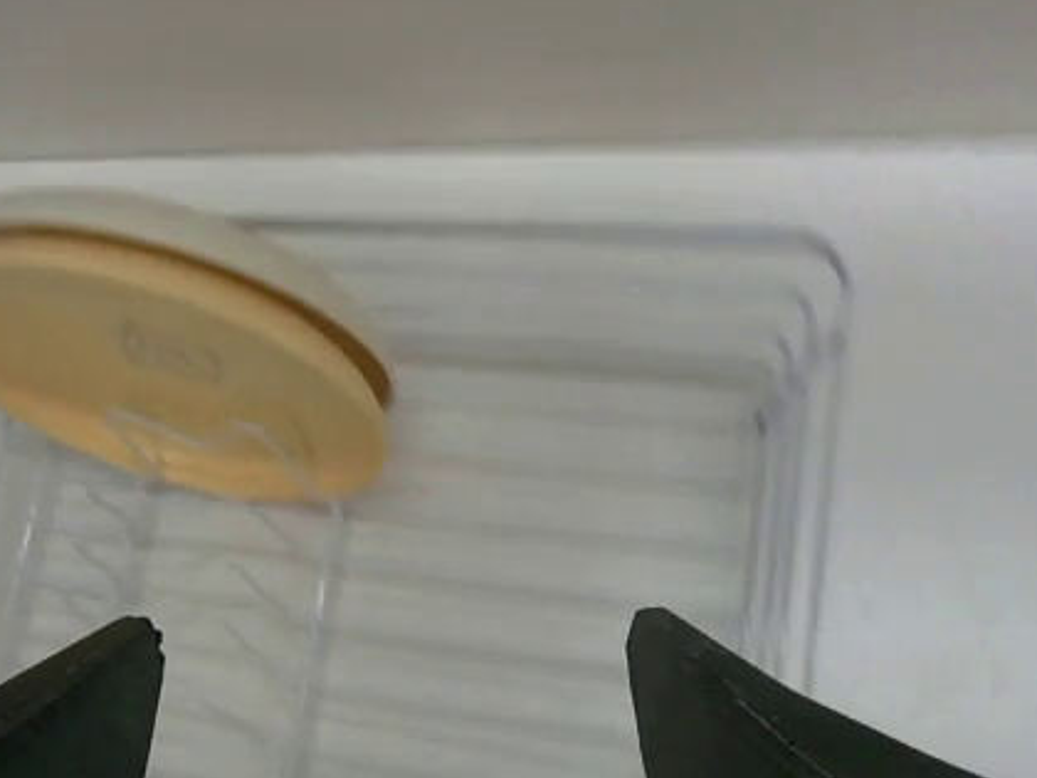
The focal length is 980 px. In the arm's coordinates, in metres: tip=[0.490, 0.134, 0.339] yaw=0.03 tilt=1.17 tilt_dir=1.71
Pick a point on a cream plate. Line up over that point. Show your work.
Cream plate: at (129, 216)
Where the gripper would land: (590, 740)
Gap right in the picture ≈ -0.122 m
Gap up in the picture ≈ 0.161 m
Picture right, in the arm's axes = (cos(yaw), sin(yaw)) = (cos(0.03), sin(0.03)) = (1.000, 0.030)
Picture up, in the arm's axes = (-sin(yaw), cos(yaw)) = (-0.030, 1.000)
Move = gap right × picture right + gap up × picture up = -0.122 × (1.000, 0.030) + 0.161 × (-0.030, 1.000) = (-0.127, 0.157) m
Target = tip + move = (0.490, 0.134) + (-0.127, 0.157) = (0.363, 0.291) m
Length of the move = √((-0.127)² + 0.157²) = 0.202 m
Lined up before the move (within 0.02 m)? 0.202 ≥ 0.02, so no
